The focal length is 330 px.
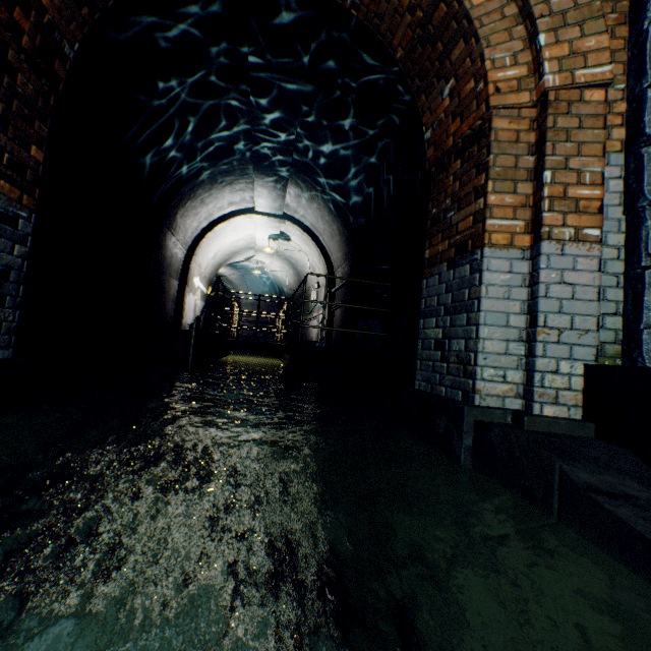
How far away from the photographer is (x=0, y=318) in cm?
225

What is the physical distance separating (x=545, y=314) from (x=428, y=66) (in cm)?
242

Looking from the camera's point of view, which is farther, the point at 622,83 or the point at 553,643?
the point at 622,83

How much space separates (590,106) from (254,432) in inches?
141

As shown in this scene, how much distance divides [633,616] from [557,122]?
101 inches

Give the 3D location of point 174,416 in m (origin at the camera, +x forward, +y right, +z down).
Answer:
(3.46, -1.61, 0.97)

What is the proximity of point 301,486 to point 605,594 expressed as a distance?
1442 millimetres

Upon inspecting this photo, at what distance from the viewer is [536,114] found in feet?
7.52

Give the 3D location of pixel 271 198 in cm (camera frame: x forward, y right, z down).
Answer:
(877, -147, -341)

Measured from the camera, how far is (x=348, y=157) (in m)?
6.39

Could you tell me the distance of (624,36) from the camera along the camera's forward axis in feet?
7.34

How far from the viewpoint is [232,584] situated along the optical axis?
45.7 inches

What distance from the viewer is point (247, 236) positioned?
40.0 feet

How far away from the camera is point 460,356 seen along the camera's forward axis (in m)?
2.40

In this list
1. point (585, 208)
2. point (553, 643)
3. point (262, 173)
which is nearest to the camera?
point (553, 643)

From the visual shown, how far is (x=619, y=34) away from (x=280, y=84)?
4.11 meters

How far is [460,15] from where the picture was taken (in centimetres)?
244

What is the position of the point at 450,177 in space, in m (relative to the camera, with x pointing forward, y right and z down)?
(2.79, 1.07, -1.27)

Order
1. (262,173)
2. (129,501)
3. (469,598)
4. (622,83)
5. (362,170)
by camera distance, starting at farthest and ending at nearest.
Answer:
(262,173)
(362,170)
(622,83)
(129,501)
(469,598)

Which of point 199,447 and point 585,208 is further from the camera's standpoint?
point 199,447

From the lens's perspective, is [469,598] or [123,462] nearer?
[469,598]

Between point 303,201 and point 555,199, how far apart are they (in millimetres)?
7343

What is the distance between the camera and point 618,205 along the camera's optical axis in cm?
215
